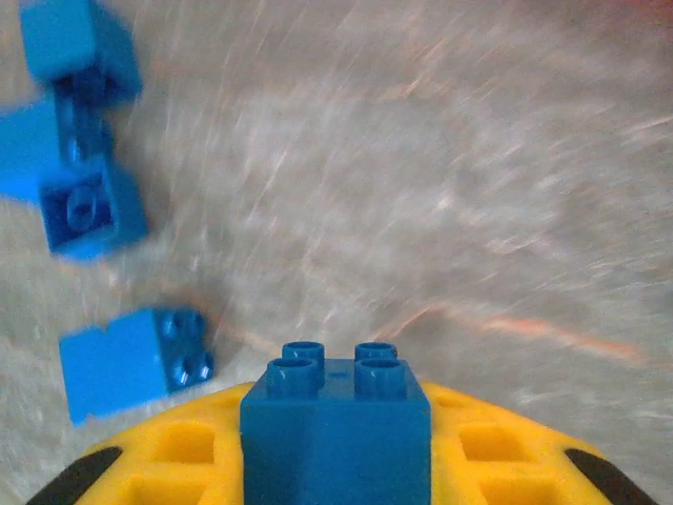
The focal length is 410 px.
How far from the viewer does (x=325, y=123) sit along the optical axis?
0.18 m

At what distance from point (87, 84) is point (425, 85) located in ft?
0.48

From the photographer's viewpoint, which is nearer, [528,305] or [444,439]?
[444,439]

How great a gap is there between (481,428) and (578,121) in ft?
0.47

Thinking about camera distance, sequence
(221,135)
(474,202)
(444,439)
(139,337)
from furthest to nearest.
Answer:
(221,135)
(474,202)
(139,337)
(444,439)

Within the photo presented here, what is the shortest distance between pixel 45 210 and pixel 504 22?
0.21 m

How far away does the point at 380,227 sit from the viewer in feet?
0.55

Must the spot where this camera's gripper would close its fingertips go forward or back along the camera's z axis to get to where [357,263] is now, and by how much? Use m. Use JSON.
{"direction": "forward", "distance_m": 0.074}

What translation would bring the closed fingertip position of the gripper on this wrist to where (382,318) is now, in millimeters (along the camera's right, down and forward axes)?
(16, -8, 68)

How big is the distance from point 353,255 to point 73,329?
129mm

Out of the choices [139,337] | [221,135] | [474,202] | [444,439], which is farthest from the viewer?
[221,135]

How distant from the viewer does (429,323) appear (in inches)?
6.25

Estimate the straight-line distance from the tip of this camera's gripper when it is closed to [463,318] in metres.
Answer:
0.08

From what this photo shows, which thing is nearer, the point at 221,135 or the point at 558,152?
the point at 558,152

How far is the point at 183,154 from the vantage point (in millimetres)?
187

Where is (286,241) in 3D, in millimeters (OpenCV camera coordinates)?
(-23, -3, 173)

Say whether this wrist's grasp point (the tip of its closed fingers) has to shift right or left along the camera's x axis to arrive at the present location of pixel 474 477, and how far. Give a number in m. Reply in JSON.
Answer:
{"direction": "right", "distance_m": 0.018}

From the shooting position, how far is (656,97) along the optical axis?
0.523ft

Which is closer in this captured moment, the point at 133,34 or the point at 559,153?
the point at 559,153

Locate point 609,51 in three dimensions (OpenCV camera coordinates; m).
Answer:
(0.109, -0.080, 0.165)

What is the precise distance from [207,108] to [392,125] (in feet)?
0.28

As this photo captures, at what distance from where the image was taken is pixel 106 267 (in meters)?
0.18

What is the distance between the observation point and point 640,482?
0.457ft

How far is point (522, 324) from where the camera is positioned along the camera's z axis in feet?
0.50

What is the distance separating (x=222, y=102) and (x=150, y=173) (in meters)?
0.05

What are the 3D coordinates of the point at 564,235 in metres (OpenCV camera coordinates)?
(0.085, -0.005, 0.156)

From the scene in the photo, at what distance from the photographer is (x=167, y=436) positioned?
0.218 ft
